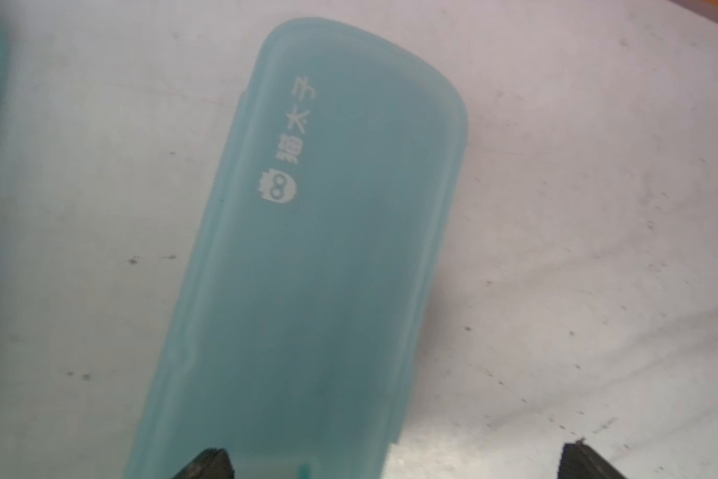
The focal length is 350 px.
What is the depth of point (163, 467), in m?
0.108
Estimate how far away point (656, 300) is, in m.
0.159
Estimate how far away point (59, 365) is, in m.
0.104
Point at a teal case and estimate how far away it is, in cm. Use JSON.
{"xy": [328, 273], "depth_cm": 12.3}
